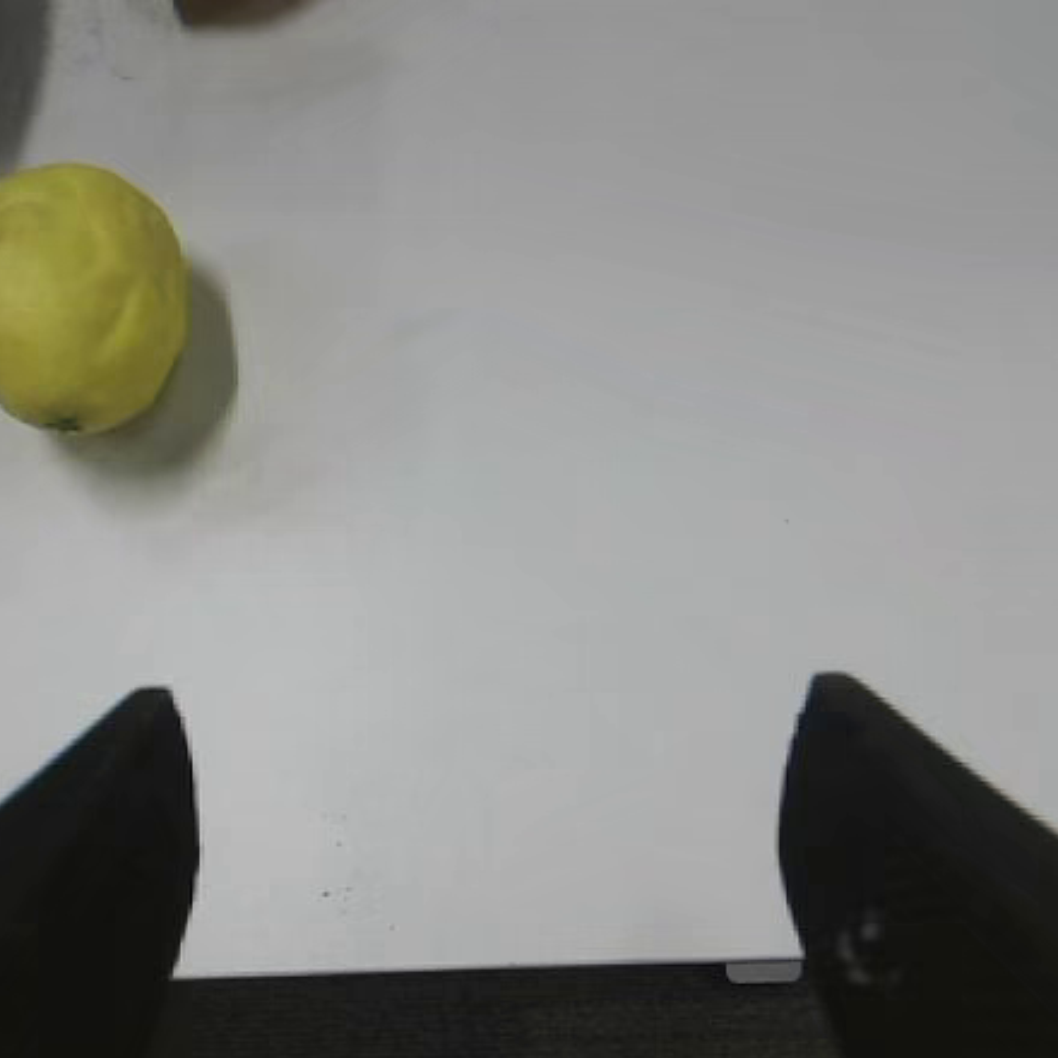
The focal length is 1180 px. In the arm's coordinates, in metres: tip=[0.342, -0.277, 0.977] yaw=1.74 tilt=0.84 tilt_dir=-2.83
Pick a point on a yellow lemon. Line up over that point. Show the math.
Yellow lemon: pixel (73, 292)
Going straight down, the gripper lands at: (598, 937)
Gap right in the picture: about -0.133 m
Gap up in the picture: about 0.167 m
Picture right, in the arm's axes = (cos(yaw), sin(yaw)) = (cos(1.74), sin(1.74)) = (-0.168, 0.986)
Picture up, in the arm's axes = (-sin(yaw), cos(yaw)) = (-0.986, -0.168)
Move = gap right * picture right + gap up * picture up = -0.133 * (-0.168, 0.986) + 0.167 * (-0.986, -0.168) = (-0.142, -0.159) m
Target = tip + move = (0.342, -0.277) + (-0.142, -0.159) = (0.200, -0.436) m
Length of the move = sqrt((-0.142)^2 + (-0.159)^2) = 0.213 m
Lined up before the move (within 0.02 m)? 0.213 >= 0.02, so no
